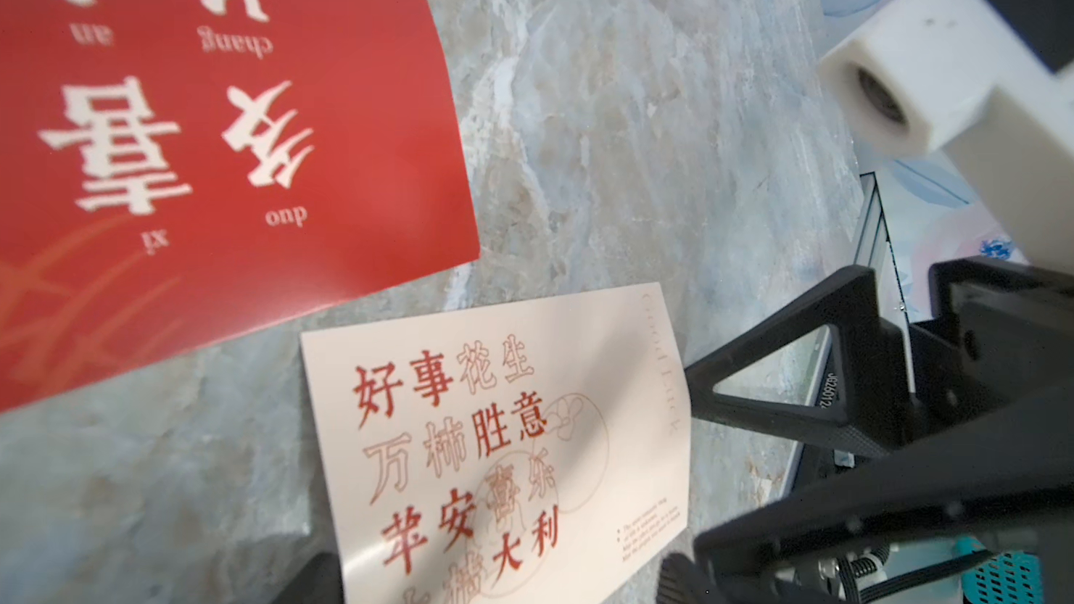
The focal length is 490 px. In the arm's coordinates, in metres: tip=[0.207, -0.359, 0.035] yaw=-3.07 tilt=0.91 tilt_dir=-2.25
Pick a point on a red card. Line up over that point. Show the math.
Red card: at (141, 150)
Going straight down, the gripper lands at: (429, 538)
Offset right in the image ≈ -0.061 m
Offset up in the image ≈ 0.071 m
Image right, in the arm's axes = (cos(yaw), sin(yaw)) = (cos(-3.07), sin(-3.07)) = (-0.997, -0.072)
Image up, in the arm's axes = (-sin(yaw), cos(yaw)) = (0.072, -0.997)
Move = offset right × image right + offset up × image up = -0.061 × (-0.997, -0.072) + 0.071 × (0.072, -0.997) = (0.066, -0.066) m
Goal = tip + move = (0.207, -0.359) + (0.066, -0.066) = (0.273, -0.425) m
Distance to move = √(0.066² + (-0.066)²) = 0.093 m
Already lined up (within 0.02 m)? 0.093 ≥ 0.02, so no
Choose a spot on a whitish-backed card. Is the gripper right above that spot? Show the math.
Whitish-backed card: at (504, 422)
Going straight down, the gripper lands at: (429, 538)
Offset right in the image ≈ 0.024 m
Offset up in the image ≈ 0.023 m
Image right, in the arm's axes = (cos(yaw), sin(yaw)) = (cos(-3.07), sin(-3.07)) = (-0.997, -0.072)
Image up, in the arm's axes = (-sin(yaw), cos(yaw)) = (0.072, -0.997)
Move = offset right × image right + offset up × image up = 0.024 × (-0.997, -0.072) + 0.023 × (0.072, -0.997) = (-0.022, -0.025) m
Goal = tip + move = (0.207, -0.359) + (-0.022, -0.025) = (0.185, -0.384) m
Distance to move = √((-0.022)² + (-0.025)²) = 0.033 m
Lined up (within 0.02 m)? 0.033 ≥ 0.02, so no
